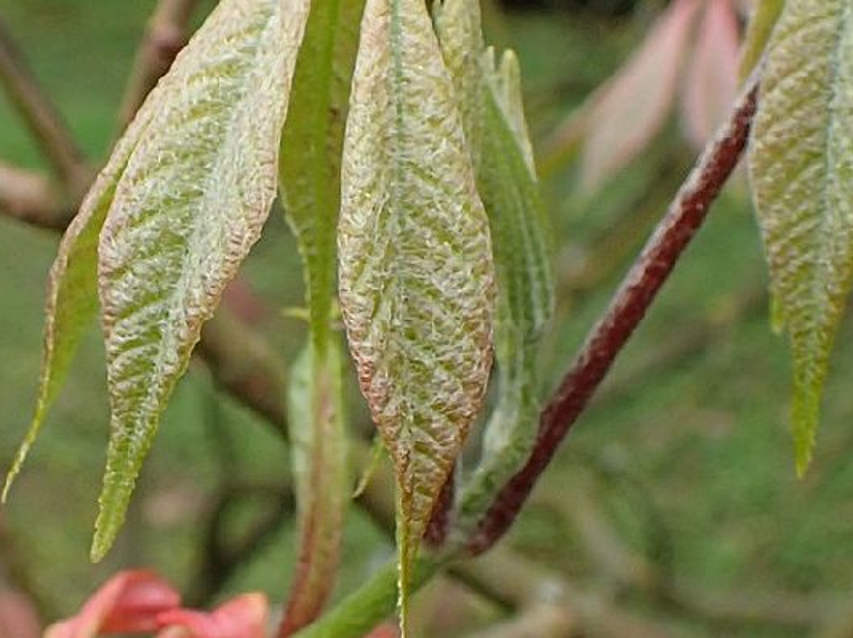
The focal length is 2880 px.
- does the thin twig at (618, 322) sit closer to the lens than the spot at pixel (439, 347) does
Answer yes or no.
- No.
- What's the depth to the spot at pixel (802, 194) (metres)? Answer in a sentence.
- The distance between the lens and the spot at pixel (802, 194) is 0.267 metres.
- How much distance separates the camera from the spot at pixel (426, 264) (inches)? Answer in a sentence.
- The camera is separated from the spot at pixel (426, 264) by 10.1 inches.
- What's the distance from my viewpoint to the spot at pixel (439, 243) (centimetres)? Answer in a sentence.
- From the lens, the spot at pixel (439, 243) is about 25.8 centimetres away.
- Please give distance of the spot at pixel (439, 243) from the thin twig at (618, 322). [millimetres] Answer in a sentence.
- In the real scene, the spot at pixel (439, 243) and the thin twig at (618, 322) are separated by 49 millimetres, point to point.
